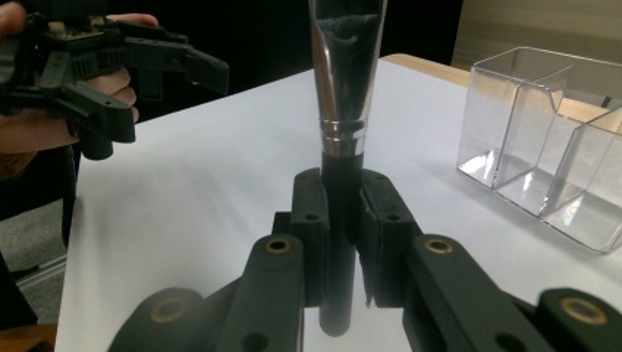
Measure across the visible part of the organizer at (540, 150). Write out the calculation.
Actual size ~ 12.4 cm
Edges: (536, 216), (561, 54)
Size in pixels = sqrt((561 - 536)**2 + (216 - 54)**2) = 164 px
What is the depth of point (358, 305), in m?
0.208
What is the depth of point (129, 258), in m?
0.269
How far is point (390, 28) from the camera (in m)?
1.063
